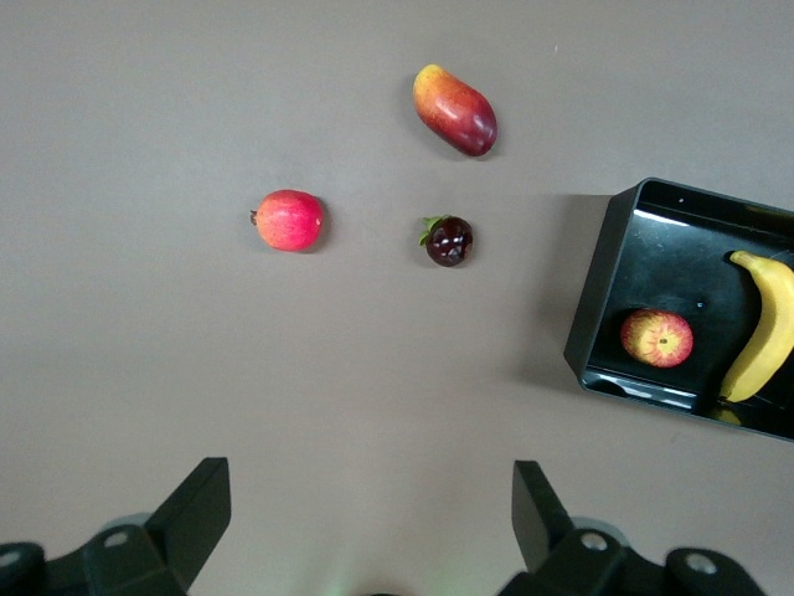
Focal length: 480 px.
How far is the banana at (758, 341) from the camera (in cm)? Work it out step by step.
Actual span: about 16.9 cm
Opposite edges: (755, 393), (765, 257)
Span in the image = sqrt((765 - 755)^2 + (393 - 257)^2) = 136 px
Distance = focal length * actual span / span in the image = 480 * 16.9 / 136 = 59.6 cm
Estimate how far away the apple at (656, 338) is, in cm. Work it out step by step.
Actual span: about 6.6 cm
Opposite edges: (656, 311), (656, 366)
Span in the image = 366 - 311 = 55 px
Distance = focal length * actual span / span in the image = 480 * 6.6 / 55 = 57.6 cm
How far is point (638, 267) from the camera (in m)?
0.614
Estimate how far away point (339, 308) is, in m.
0.644
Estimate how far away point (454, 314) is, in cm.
63.6
